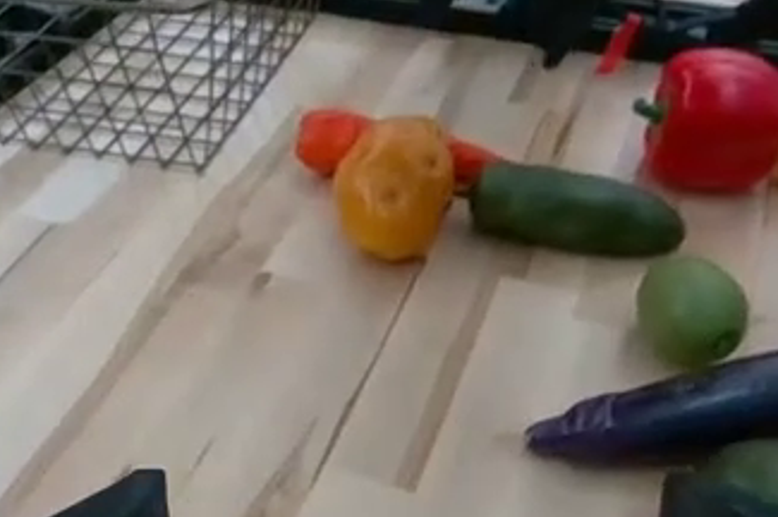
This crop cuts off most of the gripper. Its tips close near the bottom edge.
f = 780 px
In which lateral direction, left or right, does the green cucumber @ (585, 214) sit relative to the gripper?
Confirmed: right.
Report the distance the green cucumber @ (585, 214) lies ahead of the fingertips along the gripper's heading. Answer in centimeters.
34.5 centimeters or so.
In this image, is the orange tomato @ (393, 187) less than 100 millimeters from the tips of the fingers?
no
